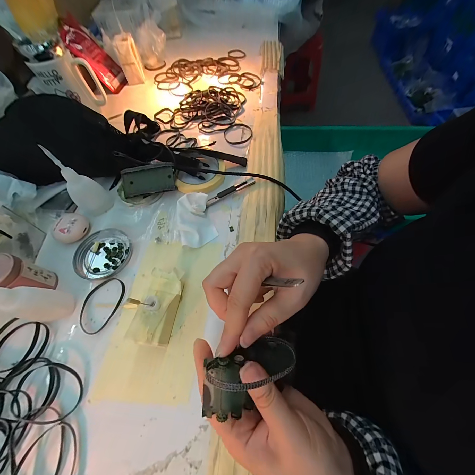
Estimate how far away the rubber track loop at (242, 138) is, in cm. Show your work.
Opposite edges: (223, 134), (253, 134)
True size ≈ 6.2 cm
Size in pixels = 253 - 223 = 30 px
Focal length ≈ 200 px
Depth = focal length × true size / size in pixels = 200 × 6.2 / 30 = 41.3 cm
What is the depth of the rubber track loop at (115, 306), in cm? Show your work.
Opposite edges: (119, 279), (82, 330)
True size ≈ 8.3 cm
Size in pixels = √((119 - 82)² + (330 - 279)²) = 63 px
Depth = focal length × true size / size in pixels = 200 × 8.3 / 63 = 26.3 cm
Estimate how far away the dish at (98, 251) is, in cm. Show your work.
Opposite edges: (73, 255), (131, 255)
True size ≈ 8.5 cm
Size in pixels = 131 - 73 = 58 px
Depth = focal length × true size / size in pixels = 200 × 8.5 / 58 = 29.3 cm
